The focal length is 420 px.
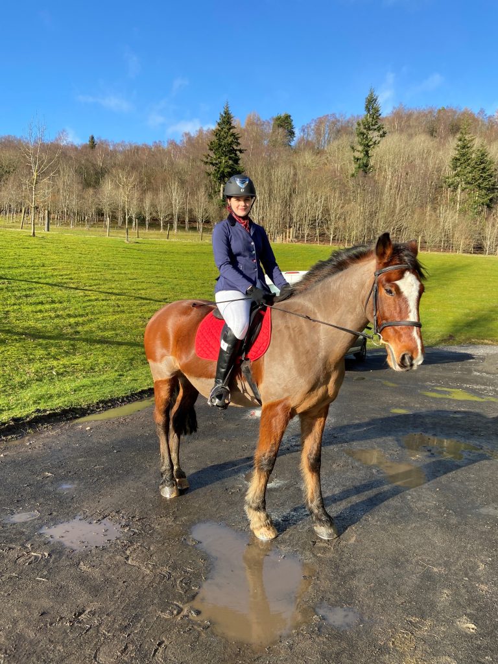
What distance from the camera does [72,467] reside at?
5.31 meters

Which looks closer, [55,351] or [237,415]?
[237,415]

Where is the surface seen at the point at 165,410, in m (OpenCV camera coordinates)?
(-1.01, 0.94, 5.09)

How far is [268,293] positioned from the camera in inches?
165

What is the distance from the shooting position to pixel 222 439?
644 cm

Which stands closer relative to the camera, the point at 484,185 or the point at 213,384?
the point at 213,384

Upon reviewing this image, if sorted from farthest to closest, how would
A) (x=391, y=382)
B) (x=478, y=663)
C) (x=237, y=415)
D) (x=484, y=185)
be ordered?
(x=484, y=185) > (x=391, y=382) > (x=237, y=415) > (x=478, y=663)

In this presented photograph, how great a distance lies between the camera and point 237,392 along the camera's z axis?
437cm

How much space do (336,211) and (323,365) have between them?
65.6m

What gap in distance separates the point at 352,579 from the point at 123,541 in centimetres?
202

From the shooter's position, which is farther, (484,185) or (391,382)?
(484,185)

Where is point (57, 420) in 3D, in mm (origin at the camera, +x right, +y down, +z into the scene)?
(-3182, 1470, 7016)

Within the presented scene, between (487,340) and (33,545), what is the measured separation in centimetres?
1795

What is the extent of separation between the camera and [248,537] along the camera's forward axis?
397 centimetres

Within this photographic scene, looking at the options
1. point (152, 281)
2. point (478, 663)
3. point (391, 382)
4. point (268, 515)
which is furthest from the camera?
point (152, 281)

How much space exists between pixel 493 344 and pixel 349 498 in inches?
579

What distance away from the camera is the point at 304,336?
3.86m

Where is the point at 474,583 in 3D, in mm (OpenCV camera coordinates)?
(1812, 2021, 3398)

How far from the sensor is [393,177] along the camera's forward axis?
7238cm

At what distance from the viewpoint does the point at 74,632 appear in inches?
110

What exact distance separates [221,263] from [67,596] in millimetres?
3055

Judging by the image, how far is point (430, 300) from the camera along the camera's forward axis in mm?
27219

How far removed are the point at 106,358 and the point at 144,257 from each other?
76.9 ft
